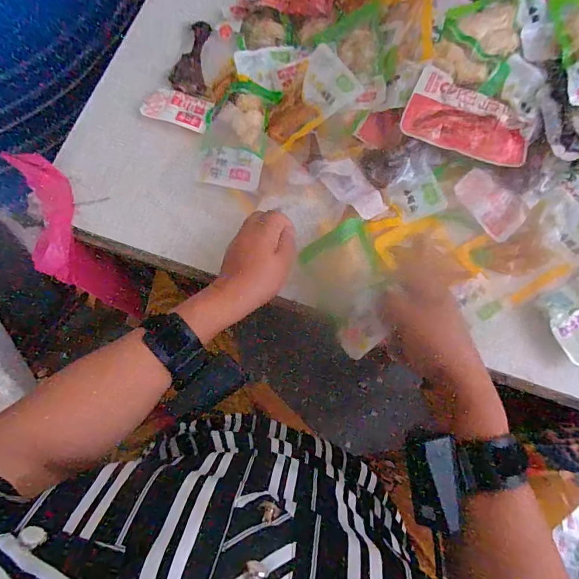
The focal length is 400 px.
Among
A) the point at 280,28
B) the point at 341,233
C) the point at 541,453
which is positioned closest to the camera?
the point at 341,233

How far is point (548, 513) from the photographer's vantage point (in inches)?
16.82

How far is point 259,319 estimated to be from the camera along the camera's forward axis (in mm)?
362

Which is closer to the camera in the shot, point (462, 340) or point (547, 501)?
point (462, 340)

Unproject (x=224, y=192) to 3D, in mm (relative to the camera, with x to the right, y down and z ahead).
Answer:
(-73, -107, 449)

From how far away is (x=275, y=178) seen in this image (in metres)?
0.449

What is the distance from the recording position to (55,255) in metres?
0.437

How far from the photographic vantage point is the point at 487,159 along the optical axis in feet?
1.477

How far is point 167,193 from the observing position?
455 millimetres

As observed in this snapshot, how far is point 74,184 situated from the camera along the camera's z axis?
449mm

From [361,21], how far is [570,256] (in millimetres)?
348

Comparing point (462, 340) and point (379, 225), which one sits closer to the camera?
point (462, 340)

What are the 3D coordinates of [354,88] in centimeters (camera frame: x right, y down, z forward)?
(6.9, -21.5, 44.5)

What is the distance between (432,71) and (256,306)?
0.326m

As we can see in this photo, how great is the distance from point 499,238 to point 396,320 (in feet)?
0.603

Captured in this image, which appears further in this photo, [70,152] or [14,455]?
[70,152]

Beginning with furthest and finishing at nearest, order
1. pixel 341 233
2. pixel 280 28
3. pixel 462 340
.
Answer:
1. pixel 280 28
2. pixel 341 233
3. pixel 462 340

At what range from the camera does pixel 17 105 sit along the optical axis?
73.8 centimetres

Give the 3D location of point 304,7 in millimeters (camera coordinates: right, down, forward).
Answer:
(16, -339, 503)

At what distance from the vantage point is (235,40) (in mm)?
512

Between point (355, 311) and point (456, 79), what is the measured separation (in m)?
0.295

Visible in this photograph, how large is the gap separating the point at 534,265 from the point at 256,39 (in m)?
0.422

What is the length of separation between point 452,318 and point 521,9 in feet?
1.262
